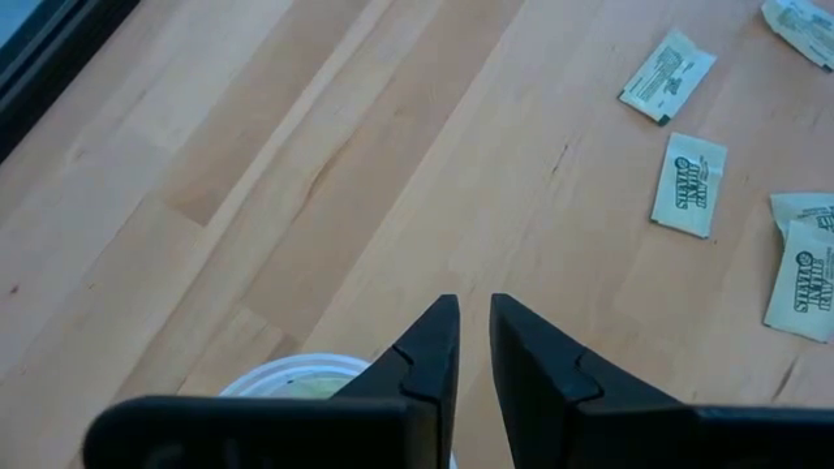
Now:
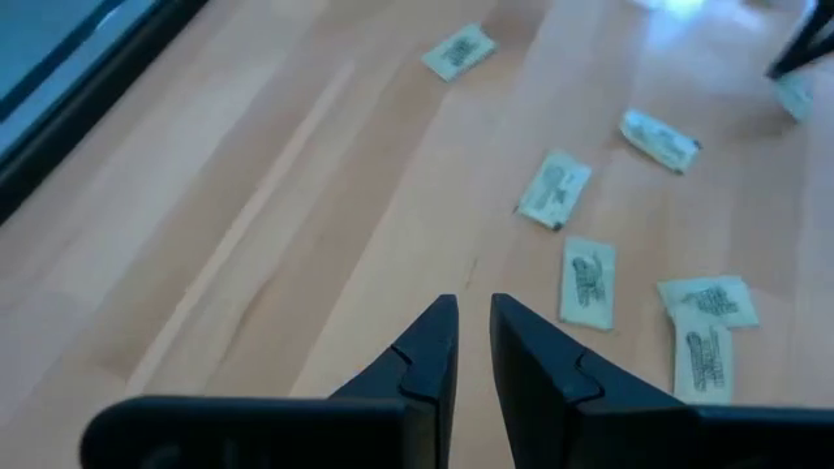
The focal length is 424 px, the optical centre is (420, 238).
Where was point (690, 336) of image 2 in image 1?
[800, 256]
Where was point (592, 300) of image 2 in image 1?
[691, 204]
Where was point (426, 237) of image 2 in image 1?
[514, 117]
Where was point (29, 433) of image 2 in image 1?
[121, 262]
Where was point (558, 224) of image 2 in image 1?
[665, 118]
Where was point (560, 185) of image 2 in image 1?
[675, 73]
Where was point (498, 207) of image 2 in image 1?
[598, 92]
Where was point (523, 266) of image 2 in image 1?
[618, 159]
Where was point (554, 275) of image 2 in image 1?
[652, 172]
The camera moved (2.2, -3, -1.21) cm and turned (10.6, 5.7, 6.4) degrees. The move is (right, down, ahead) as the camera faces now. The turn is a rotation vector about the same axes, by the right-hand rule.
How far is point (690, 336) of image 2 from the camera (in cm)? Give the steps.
In image 1: (800, 256)
Lens distortion: small
Without the rotation = (800, 256) rotated by (-10.6, -5.7, -6.4) degrees = (739, 293)
Shift in x = 739 − 690 = 49 px
Pixels from centre = 739 − 420 = 319 px
Depth = (focal length × move right − pixels from centre × move ahead) ÷ shift = (424 × 2.2 − 319 × (-1.21)) ÷ 49 = (932.8 − (-385.99)) ÷ 49 = 1318.79 ÷ 49 = 26.9 cm
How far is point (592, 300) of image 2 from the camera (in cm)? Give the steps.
In image 1: (691, 204)
Lens distortion: small
Without the rotation = (691, 204) rotated by (-10.6, -5.7, -6.4) degrees = (633, 256)
Shift in y = 256 − 300 = -44 px
Pixels from centre = 256 − 238 = 18 px
Depth = (focal length × move down − pixels from centre × move ahead) ÷ shift = (424 × (-3) − 18 × (-1.21)) ÷ (-44) = (-1272 − (-21.78)) ÷ (-44) = -1250.22 ÷ (-44) = 28.4 cm
